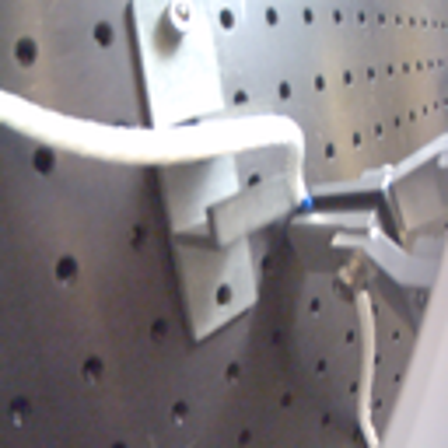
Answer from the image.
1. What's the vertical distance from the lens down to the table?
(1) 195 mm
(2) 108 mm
(2)
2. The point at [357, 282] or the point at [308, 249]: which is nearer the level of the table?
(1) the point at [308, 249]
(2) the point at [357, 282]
(1)
